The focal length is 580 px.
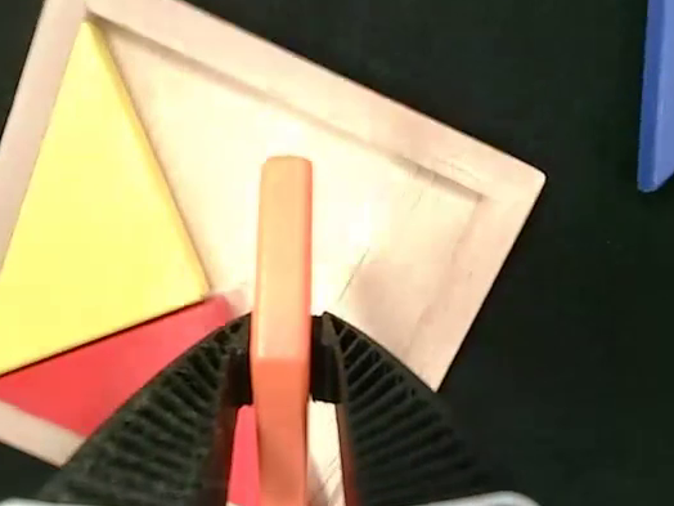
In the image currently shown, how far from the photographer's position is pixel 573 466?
0.540 feet

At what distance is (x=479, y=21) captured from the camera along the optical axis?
0.464 feet

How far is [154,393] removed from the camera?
10.1cm

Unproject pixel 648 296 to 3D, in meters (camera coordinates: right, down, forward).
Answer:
(0.081, 0.011, 0.154)

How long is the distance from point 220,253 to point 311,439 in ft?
0.19

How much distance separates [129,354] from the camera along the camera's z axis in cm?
15.4

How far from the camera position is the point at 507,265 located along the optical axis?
15.3cm

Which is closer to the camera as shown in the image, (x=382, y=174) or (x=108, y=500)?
(x=108, y=500)

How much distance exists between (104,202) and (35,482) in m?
0.09

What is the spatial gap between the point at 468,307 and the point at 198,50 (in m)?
0.09

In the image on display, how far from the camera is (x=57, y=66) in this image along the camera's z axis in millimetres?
140

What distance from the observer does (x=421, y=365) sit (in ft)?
0.52

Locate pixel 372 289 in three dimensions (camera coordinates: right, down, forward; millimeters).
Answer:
(9, 10, 154)

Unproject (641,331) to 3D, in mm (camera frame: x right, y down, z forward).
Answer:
(80, 21, 156)

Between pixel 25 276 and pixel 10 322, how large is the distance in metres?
0.01

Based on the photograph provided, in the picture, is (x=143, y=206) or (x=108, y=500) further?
(x=143, y=206)

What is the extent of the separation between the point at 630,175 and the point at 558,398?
0.06 meters

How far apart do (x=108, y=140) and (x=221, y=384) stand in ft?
0.25

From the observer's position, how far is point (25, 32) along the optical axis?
0.14 m

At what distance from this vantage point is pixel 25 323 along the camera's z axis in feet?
0.51

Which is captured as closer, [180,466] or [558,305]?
[180,466]
